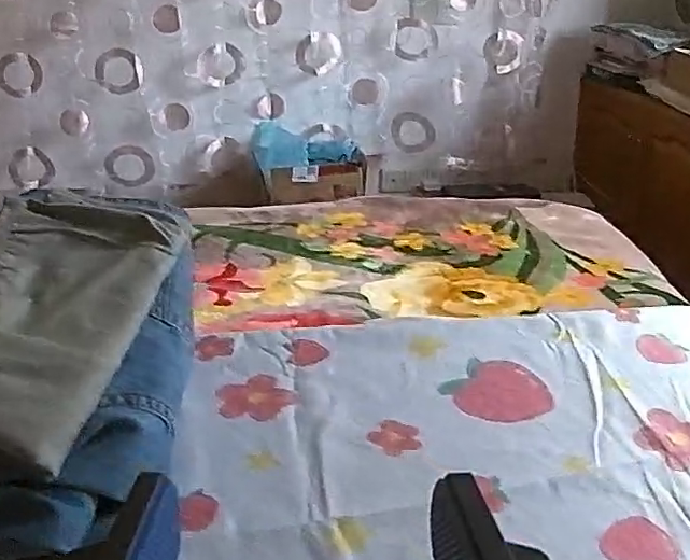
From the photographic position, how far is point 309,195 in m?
1.984

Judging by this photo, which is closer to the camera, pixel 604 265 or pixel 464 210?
pixel 604 265

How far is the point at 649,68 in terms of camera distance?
1939 millimetres

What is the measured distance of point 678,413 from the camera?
0.443 meters

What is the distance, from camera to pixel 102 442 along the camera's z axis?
29.6cm

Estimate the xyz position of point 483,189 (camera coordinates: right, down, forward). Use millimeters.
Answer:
(487, -320, 2272)

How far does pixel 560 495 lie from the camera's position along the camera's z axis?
371 millimetres

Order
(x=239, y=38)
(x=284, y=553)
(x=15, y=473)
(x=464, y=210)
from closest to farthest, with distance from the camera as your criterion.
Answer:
(x=15, y=473)
(x=284, y=553)
(x=464, y=210)
(x=239, y=38)

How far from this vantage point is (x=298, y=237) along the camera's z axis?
1402 millimetres

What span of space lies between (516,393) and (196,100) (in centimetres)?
180.1

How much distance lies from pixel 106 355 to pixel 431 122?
6.558 feet

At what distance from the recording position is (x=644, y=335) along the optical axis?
1.786 feet

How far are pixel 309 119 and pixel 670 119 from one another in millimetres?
1163

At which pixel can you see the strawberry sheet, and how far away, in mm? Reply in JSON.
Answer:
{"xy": [530, 469], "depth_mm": 394}

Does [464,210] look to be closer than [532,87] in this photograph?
Yes

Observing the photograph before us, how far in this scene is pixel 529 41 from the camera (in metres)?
2.123

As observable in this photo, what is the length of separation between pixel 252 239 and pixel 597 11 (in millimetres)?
1618

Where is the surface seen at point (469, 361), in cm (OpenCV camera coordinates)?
(9.7, 6.2, 50.4)
